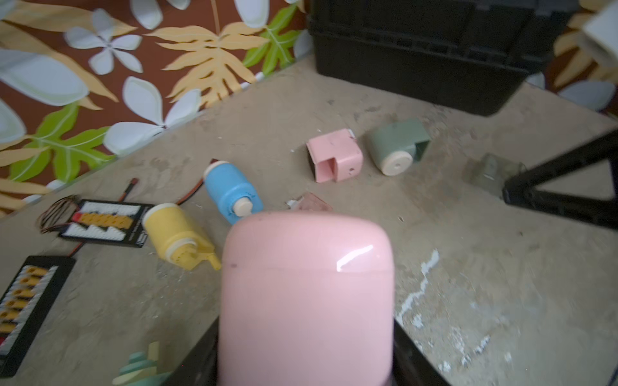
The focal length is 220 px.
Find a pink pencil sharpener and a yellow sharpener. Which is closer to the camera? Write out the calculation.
Pink pencil sharpener: pixel (335, 153), depth ≈ 33.9 cm
Yellow sharpener: pixel (183, 245), depth ≈ 26.7 cm
Compare the depths: 26.7 < 33.9
Closer to the camera: yellow sharpener
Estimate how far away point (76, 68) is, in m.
0.37
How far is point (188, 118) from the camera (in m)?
0.54
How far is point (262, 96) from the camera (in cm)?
51.9
